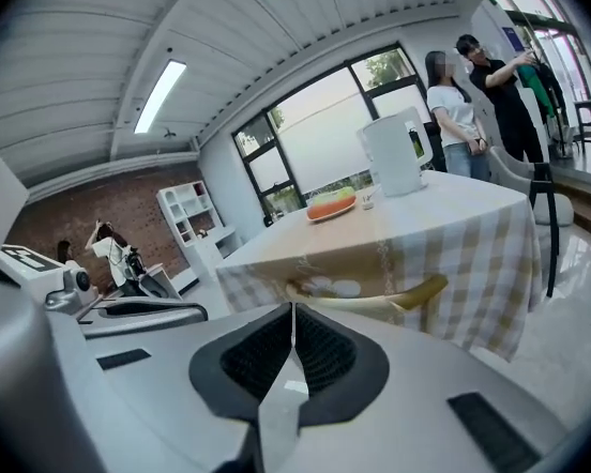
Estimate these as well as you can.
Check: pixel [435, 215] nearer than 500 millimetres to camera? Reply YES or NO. YES.
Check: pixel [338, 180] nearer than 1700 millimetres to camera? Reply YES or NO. NO.
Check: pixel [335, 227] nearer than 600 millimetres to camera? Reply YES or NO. YES.
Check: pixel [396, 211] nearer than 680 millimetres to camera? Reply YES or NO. YES.
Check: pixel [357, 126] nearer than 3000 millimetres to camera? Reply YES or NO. YES.
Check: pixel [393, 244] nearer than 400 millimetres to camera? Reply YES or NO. YES.
